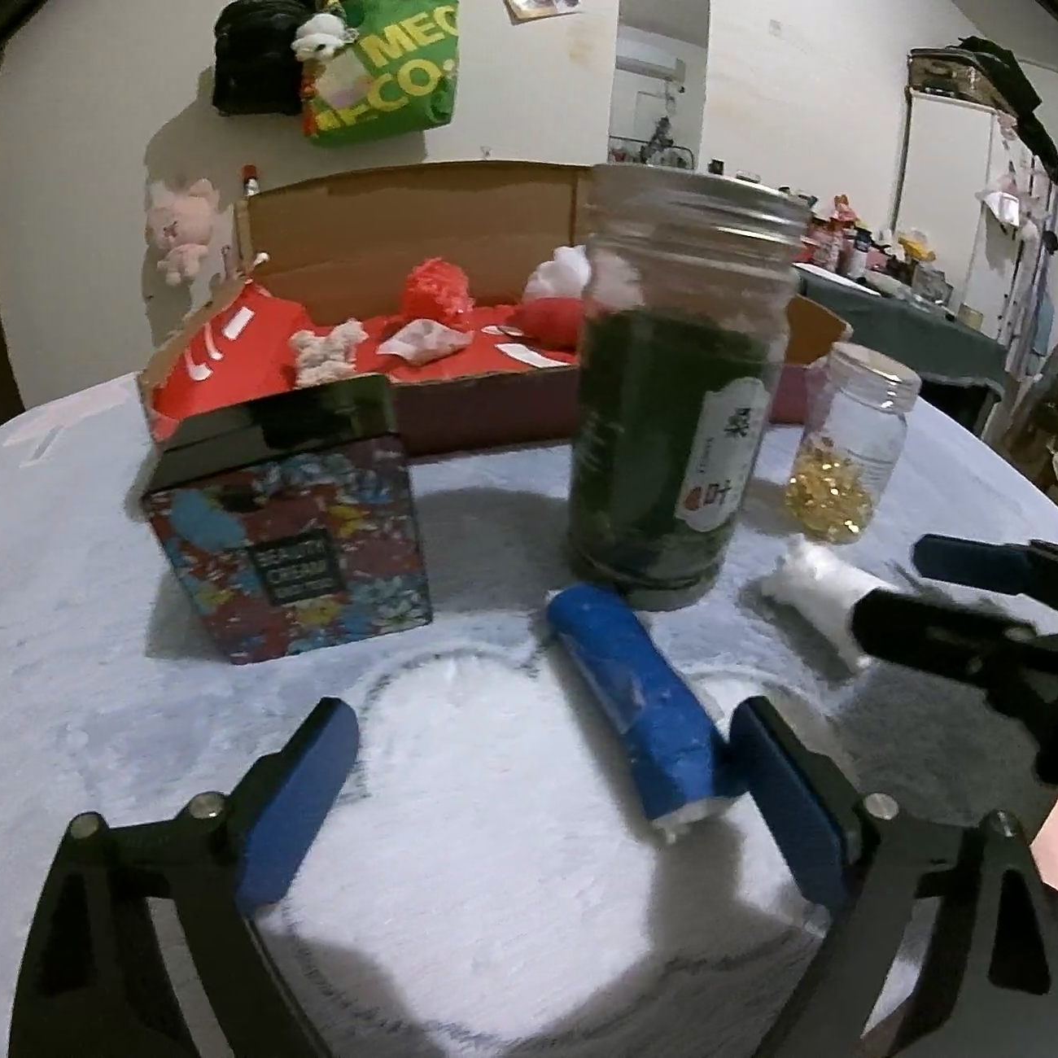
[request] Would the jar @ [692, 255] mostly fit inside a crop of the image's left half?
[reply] No.
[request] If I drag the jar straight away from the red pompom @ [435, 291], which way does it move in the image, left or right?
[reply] Right.
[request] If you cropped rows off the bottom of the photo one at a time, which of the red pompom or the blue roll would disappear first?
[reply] The blue roll.
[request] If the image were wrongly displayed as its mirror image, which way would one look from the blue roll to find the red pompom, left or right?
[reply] Right.
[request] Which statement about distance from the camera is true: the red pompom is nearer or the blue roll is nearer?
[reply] The blue roll is nearer.
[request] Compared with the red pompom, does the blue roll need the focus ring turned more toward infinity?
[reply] No.
